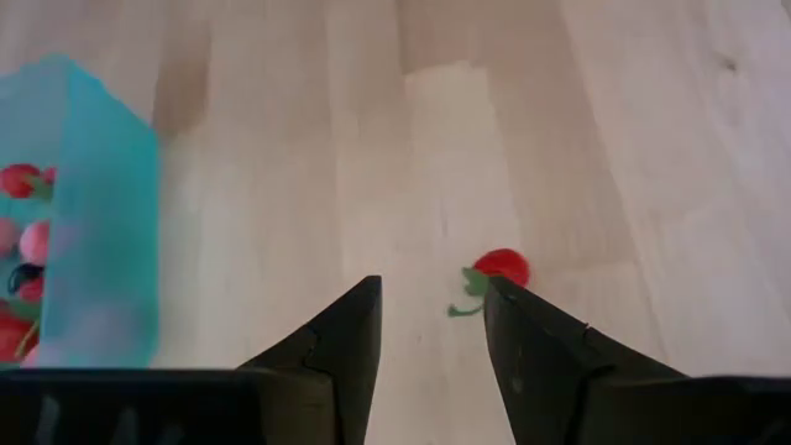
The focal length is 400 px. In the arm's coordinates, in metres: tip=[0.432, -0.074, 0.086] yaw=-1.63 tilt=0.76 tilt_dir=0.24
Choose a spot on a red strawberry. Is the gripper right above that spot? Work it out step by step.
Red strawberry: pixel (17, 173)
Spot straight below the gripper: (470, 331)
Error right in the image ≈ -0.315 m
Error up in the image ≈ 0.119 m
Image right, in the arm's axes = (cos(yaw), sin(yaw)) = (cos(-1.63), sin(-1.63)) = (-0.059, -0.998)
Image up, in the arm's axes = (-sin(yaw), cos(yaw)) = (0.998, -0.059)
Move = error right × image right + error up × image up = -0.315 × (-0.059, -0.998) + 0.119 × (0.998, -0.059) = (0.137, 0.307) m
New position = tip + move = (0.432, -0.074) + (0.137, 0.307) = (0.569, 0.233) m
Length of the move = √(0.137² + 0.307²) = 0.336 m
Lined up (within 0.02 m)? 0.336 ≥ 0.02, so no
